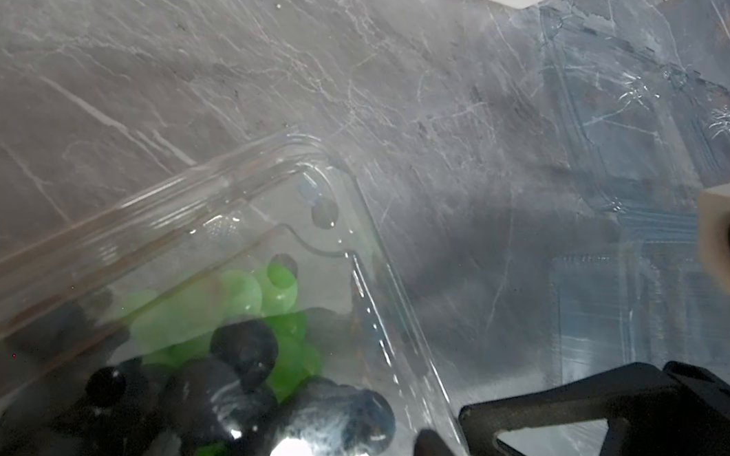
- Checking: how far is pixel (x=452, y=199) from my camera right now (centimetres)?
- It's 26.4 centimetres away.
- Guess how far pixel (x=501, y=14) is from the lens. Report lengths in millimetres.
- 296 millimetres or so.
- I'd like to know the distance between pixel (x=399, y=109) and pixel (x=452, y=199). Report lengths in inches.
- I'd say 2.2 inches.
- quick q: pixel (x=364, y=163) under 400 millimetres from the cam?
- Yes.
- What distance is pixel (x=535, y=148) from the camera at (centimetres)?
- Depth: 31.1 centimetres.
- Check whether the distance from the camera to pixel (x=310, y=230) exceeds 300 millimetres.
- No.
